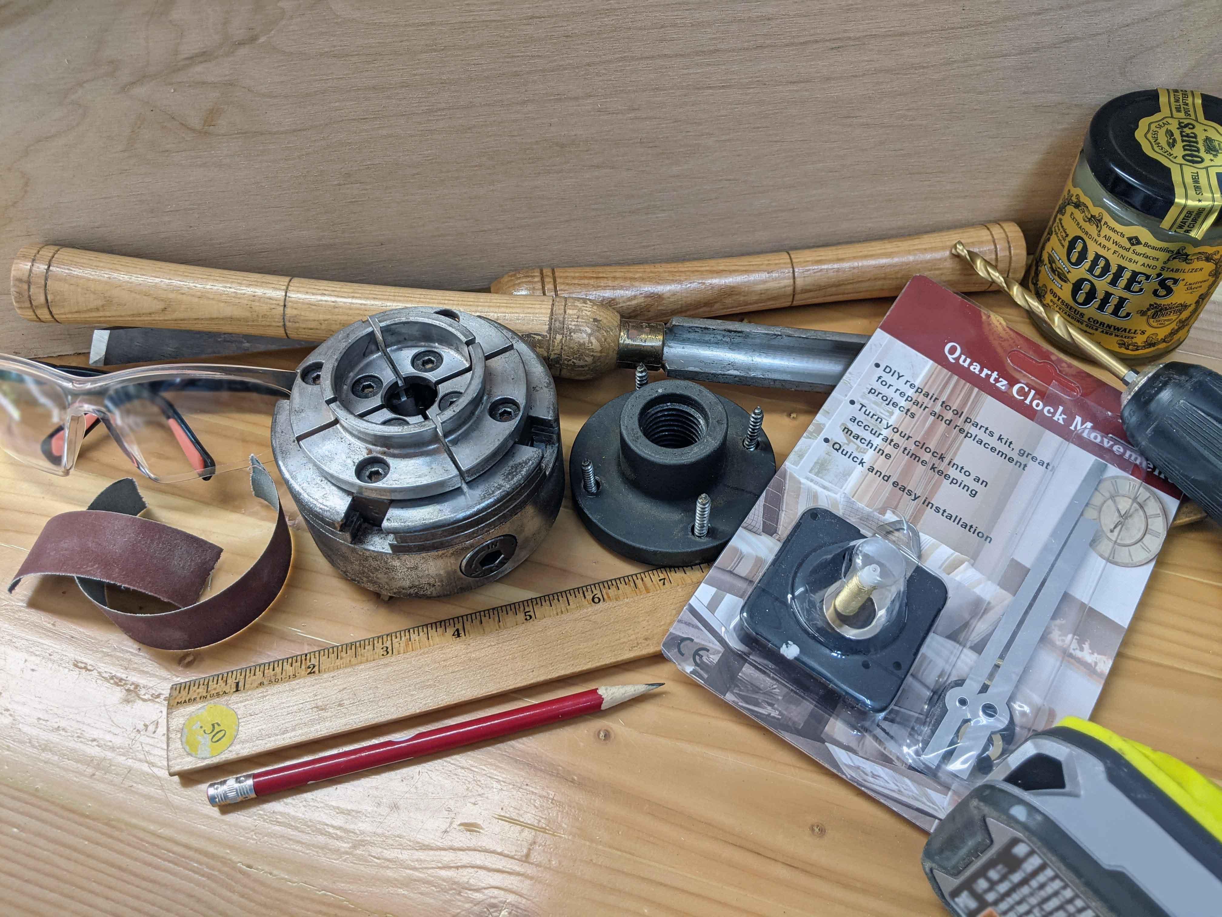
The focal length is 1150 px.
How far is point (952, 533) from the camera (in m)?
0.418
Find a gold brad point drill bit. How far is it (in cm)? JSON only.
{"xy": [1046, 316], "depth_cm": 46.0}
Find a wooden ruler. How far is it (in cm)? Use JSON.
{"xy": [419, 668], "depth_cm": 39.3}
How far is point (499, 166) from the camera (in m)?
0.449
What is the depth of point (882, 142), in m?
0.462
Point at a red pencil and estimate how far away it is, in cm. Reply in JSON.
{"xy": [421, 745], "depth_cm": 38.1}
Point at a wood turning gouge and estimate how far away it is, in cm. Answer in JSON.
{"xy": [341, 307], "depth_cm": 44.1}
